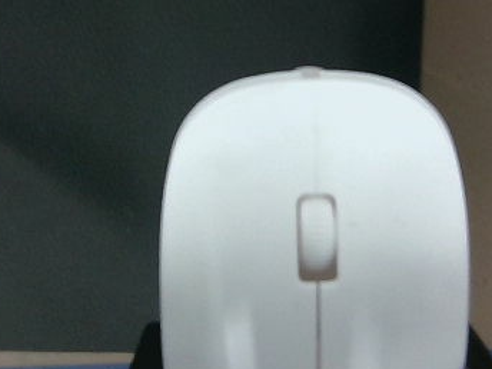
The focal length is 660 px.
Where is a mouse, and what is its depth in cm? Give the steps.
Location: (315, 243)
Edge pixels: (161, 259), (468, 268)
Span in pixels = √((468 - 161)² + (268 - 259)²) = 307 px
Actual span ≈ 6.1 cm
Distance from the camera = focal length · actual span / span in pixels = 660 · 6.1 / 307 = 13.1 cm
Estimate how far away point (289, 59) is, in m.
0.225
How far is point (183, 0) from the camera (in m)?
0.221
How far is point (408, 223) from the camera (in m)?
0.130
